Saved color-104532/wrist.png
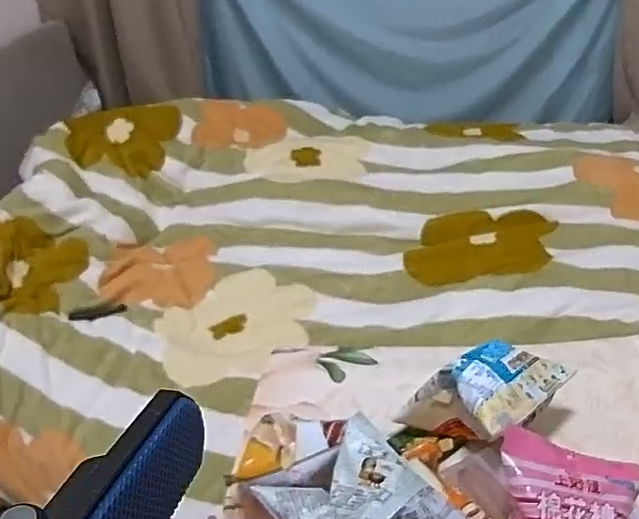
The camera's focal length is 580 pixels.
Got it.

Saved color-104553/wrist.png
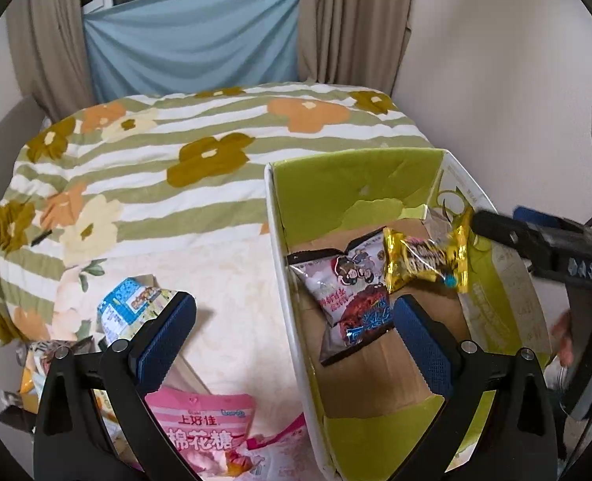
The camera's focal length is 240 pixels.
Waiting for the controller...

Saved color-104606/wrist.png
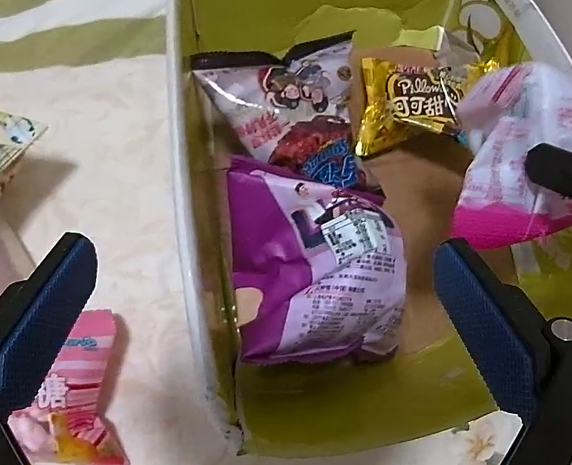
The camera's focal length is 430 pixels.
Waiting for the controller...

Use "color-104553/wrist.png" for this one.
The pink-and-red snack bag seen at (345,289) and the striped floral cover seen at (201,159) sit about 63 cm from each other.
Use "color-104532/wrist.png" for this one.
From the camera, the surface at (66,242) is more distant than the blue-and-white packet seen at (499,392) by 66 cm.
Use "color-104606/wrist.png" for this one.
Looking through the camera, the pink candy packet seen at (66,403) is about 21 cm away.
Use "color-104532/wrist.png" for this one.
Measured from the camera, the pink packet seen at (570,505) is 34 cm away.
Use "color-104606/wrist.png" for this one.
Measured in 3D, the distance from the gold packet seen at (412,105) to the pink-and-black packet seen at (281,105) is 11 cm.
